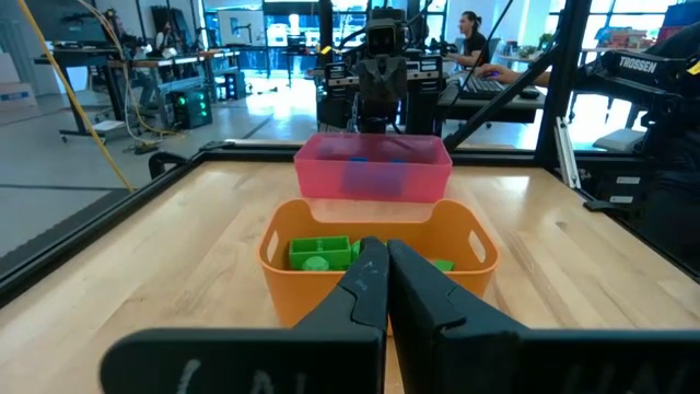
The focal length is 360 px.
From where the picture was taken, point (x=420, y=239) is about 41 cm away.
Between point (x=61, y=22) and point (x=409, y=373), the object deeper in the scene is point (x=61, y=22).
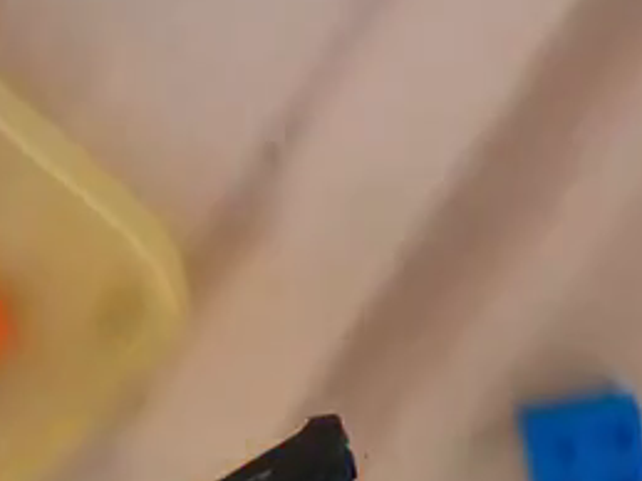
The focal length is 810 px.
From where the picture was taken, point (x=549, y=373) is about 23 cm away.
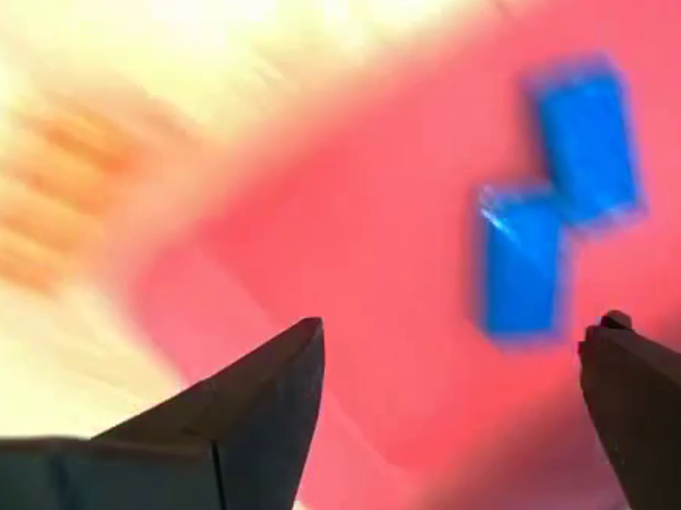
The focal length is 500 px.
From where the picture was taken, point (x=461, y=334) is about 23 cm away.
